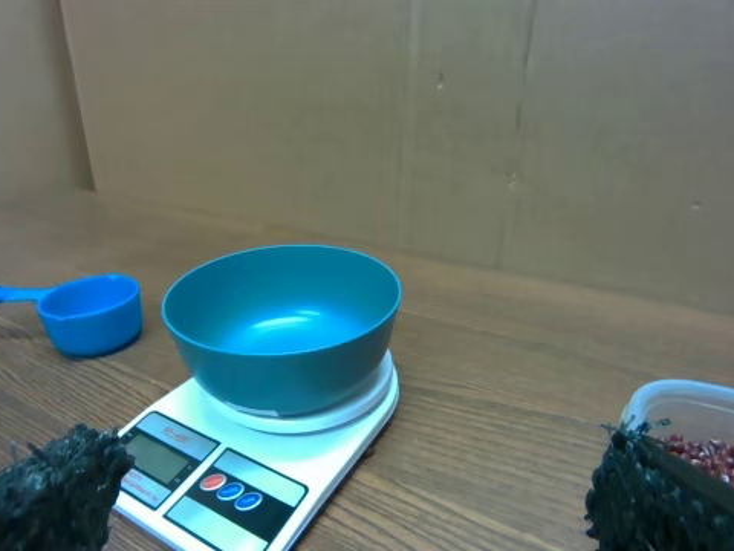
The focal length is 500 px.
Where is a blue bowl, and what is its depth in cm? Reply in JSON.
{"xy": [279, 314], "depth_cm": 43.2}
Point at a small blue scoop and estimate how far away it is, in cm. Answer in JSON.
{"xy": [84, 320], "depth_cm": 43.4}
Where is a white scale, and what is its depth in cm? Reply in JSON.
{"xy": [231, 482], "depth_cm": 30.3}
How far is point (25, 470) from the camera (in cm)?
7.1
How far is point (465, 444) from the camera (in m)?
0.359
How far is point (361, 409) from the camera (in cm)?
34.2
